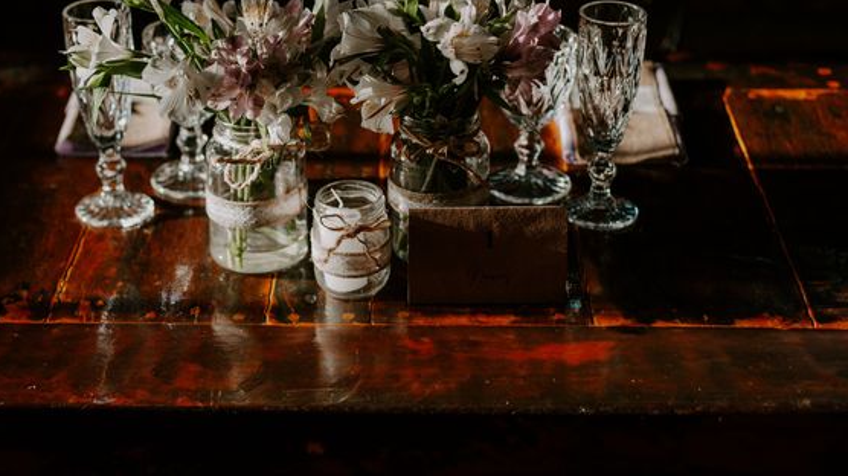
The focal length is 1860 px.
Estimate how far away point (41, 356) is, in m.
1.475
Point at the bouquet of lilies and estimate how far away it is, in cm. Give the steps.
Pixel: (223, 54)
Edges: (86, 29), (327, 72)
Apparent span = √((327 − 86)² + (72 − 29)²) = 245 px
Actual span ≈ 19.4 cm
Distance from the camera = focal length × actual span ÷ apparent span = 1860 × 19.4 ÷ 245 = 147.3 cm
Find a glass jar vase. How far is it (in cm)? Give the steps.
Pixel: (435, 170)
Edges: (394, 250), (478, 115)
Apparent span = √((478 − 394)² + (250 − 115)²) = 159 px
Actual span ≈ 13.3 cm
Distance from the camera = focal length × actual span ÷ apparent span = 1860 × 13.3 ÷ 159 = 155.6 cm
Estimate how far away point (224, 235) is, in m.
1.580
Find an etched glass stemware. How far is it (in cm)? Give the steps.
Pixel: (607, 104)
Edges: (598, 229), (613, 0)
Apparent span = √((613 − 598)² + (229 − 0)²) = 229 px
Actual span ≈ 20.0 cm
Distance from the camera = focal length × actual span ÷ apparent span = 1860 × 20.0 ÷ 229 = 162.4 cm
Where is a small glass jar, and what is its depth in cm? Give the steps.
Pixel: (255, 200)
Edges: (243, 124), (267, 272)
Apparent span = √((267 − 243)² + (272 − 124)²) = 150 px
Actual span ≈ 12.5 cm
Distance from the camera = focal length × actual span ÷ apparent span = 1860 × 12.5 ÷ 150 = 155.0 cm
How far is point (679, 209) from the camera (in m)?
1.697
